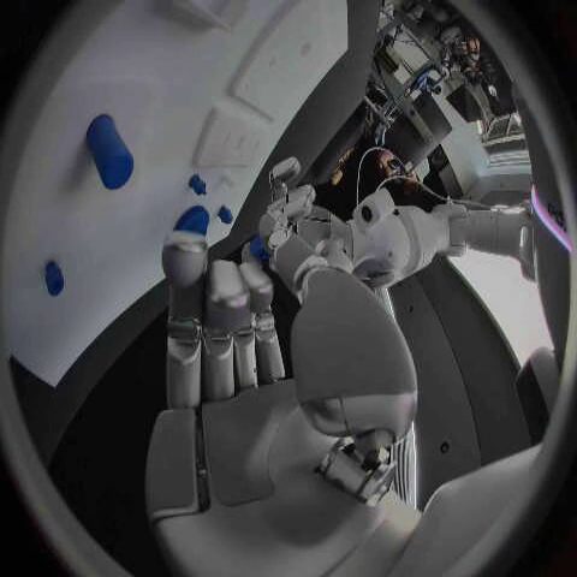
Operator: How far into the scene is the spot at pixel [147, 241], counting from the camera in inches? Answer in JSON.
Robot: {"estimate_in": 6}
Operator: How far into the scene is the spot at pixel [213, 141], counting from the camera in inches? Answer in JSON.
Robot: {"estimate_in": 5}
Operator: How far into the scene is the spot at pixel [208, 137], counting from the camera in inches? Answer in JSON.
Robot: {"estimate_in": 5}
